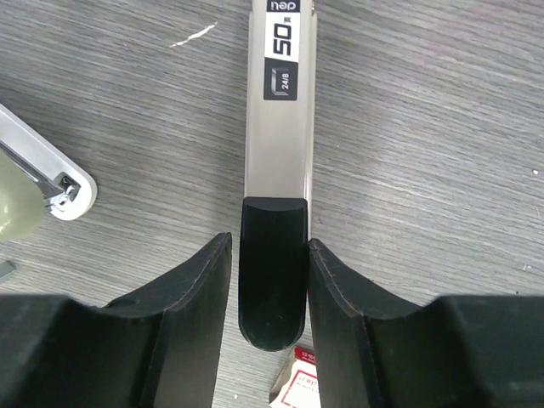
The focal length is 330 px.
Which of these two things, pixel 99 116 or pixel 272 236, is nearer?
pixel 272 236

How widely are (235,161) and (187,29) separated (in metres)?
0.068

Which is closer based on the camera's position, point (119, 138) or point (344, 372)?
point (344, 372)

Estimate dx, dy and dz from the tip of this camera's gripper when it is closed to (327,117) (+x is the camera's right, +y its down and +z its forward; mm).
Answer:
(30, -61, 19)

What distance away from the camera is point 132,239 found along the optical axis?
19.1 centimetres

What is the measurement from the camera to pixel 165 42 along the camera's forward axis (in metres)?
0.164

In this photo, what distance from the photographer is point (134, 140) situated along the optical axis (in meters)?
0.177

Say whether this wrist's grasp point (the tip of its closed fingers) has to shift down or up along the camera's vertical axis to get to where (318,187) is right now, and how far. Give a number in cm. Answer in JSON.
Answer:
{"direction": "up", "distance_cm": 2.7}

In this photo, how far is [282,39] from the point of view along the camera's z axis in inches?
4.99

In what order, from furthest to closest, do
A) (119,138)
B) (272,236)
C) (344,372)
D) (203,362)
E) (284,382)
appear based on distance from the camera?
1. (284,382)
2. (119,138)
3. (272,236)
4. (203,362)
5. (344,372)

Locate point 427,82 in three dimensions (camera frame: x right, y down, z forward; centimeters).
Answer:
(7.6, -6.0, 16.2)

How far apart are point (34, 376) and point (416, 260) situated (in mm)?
184

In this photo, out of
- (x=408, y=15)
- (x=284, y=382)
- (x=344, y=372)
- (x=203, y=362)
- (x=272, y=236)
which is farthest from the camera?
(x=284, y=382)

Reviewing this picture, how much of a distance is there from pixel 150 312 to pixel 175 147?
0.421ft

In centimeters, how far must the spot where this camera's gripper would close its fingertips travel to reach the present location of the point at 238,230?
4.0

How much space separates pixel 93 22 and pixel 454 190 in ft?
0.664

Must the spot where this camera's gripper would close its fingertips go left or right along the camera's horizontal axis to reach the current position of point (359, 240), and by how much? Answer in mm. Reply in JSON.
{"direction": "right", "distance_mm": 51}

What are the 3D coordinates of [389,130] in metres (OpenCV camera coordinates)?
(0.059, -0.037, 0.168)

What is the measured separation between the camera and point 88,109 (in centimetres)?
17.4

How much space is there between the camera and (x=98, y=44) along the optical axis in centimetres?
16.6

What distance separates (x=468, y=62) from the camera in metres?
0.159

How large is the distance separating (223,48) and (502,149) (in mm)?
150

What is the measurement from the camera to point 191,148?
0.578 feet

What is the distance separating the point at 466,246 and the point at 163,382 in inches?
6.81

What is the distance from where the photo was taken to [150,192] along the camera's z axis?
0.183m

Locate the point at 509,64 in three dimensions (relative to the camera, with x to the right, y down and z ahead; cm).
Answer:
(11.3, -6.7, 15.8)

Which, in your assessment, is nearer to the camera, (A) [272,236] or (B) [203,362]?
(B) [203,362]
